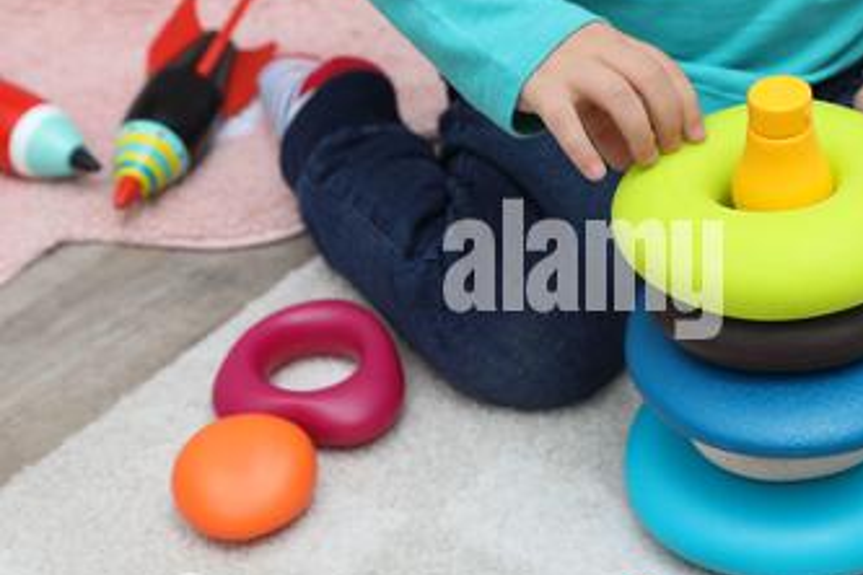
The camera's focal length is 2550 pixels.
Query: Distance, the green ring near (781, 242) to the red and black rocket toy near (185, 99)? In m, please. Format: JSON
Result: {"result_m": 0.54}
Query: Could you estimate how far the stacking ring toy near (791, 511) is from the camera? In m, please. Format: JSON
Result: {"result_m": 1.27}
Query: Measured side to side, is the pink ring toy near (325, 405) larger than 0.043 meters? Format: JSON
Result: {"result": true}
Query: Tell me: the green ring near (781, 242) or the red and black rocket toy near (185, 99), which is nearer the camera? Format: JSON
Result: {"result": "green ring"}
Query: distance camera the pink ring toy near (325, 405)
In m, please. Format: JSON
Result: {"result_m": 1.34}
